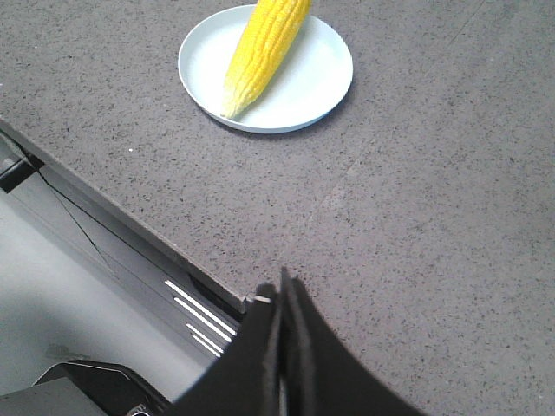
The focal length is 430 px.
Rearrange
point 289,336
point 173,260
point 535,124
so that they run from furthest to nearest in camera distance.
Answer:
point 535,124 → point 173,260 → point 289,336

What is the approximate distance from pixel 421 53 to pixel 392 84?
0.217 ft

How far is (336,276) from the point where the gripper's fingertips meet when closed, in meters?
0.245

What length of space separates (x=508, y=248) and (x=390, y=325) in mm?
133

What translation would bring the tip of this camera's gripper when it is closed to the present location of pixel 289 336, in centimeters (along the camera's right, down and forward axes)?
(0.0, -0.3, -2.9)

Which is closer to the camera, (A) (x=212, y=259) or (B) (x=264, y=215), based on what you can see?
(A) (x=212, y=259)

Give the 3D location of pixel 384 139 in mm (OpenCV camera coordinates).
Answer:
(111, -58, 431)

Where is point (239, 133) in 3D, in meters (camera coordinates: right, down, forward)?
(-0.035, -0.065, 0.425)

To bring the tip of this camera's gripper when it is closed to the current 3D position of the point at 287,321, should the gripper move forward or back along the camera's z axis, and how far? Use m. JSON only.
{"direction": "back", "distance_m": 0.026}

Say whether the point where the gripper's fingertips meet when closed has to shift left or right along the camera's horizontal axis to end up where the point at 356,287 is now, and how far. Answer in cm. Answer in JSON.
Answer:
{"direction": "right", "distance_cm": 6.4}

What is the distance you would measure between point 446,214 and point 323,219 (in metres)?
0.113

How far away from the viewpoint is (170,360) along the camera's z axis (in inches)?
37.25

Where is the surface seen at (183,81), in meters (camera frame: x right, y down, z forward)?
(-0.091, -0.116, 0.428)

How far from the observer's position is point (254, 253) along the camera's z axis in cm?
36.0

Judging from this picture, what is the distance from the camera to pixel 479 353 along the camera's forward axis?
0.329 metres

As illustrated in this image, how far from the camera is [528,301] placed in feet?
1.156

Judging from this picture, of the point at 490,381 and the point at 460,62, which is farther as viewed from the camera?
the point at 460,62

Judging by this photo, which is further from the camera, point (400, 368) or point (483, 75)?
point (483, 75)

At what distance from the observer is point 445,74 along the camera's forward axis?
48.4 centimetres

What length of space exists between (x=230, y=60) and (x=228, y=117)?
0.094 metres

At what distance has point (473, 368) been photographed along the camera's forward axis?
1.060 feet

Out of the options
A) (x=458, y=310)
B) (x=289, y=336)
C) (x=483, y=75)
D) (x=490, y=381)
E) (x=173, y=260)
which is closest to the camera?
(x=289, y=336)

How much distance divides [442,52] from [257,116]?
0.242 metres

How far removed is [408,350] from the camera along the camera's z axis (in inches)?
12.88

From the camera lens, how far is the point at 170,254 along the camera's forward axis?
36.7cm

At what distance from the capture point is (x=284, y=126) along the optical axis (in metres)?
0.407
